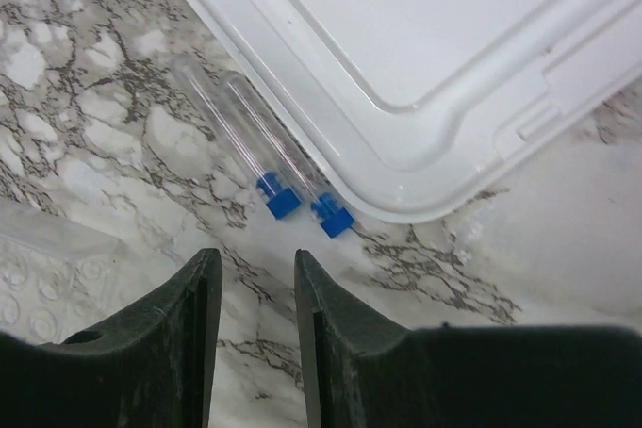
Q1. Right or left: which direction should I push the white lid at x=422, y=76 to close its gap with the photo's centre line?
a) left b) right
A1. a

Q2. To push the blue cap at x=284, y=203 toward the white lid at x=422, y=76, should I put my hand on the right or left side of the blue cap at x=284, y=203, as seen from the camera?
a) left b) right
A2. a

